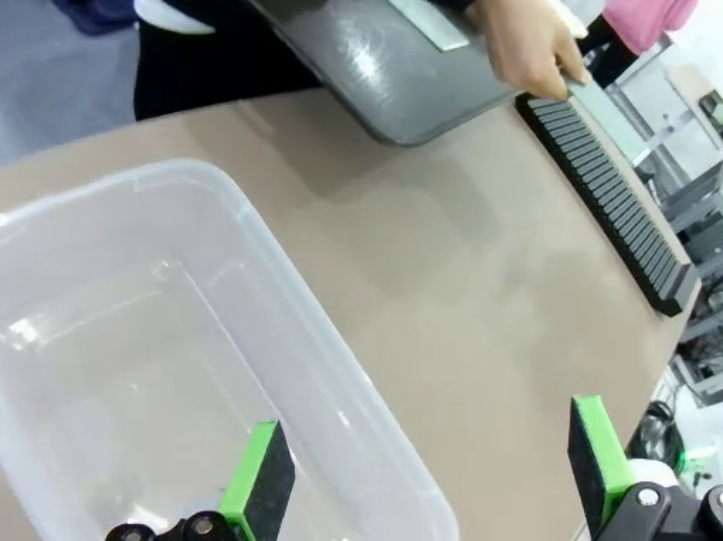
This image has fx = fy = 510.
Between the surface at [101, 400] and the surface at [604, 511], the one closer to the camera is the surface at [604, 511].
Ranking the surface at [550, 436] and the surface at [248, 409] by depth, the farther comes out as the surface at [550, 436].
In this image, the depth of the surface at [696, 513] is roughly 0.081 m.
